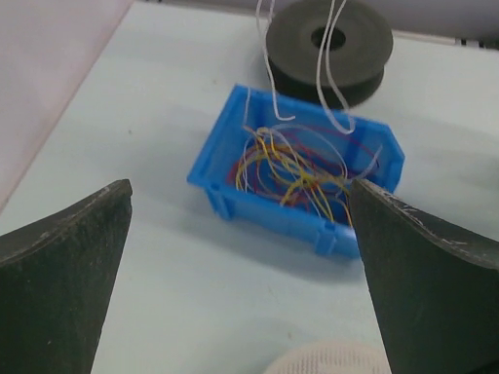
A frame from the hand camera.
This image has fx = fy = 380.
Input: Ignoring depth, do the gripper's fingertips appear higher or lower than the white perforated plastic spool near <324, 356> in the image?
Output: In the image, the gripper's fingertips appear higher than the white perforated plastic spool near <324, 356>.
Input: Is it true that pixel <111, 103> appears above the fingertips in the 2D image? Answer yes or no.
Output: Yes.
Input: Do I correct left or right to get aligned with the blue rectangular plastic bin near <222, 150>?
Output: Confirmed: left.
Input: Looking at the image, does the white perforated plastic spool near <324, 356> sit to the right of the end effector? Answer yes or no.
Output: Yes
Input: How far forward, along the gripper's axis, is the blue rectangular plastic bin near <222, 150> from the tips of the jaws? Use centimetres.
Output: 23.1 cm in the pointing direction.
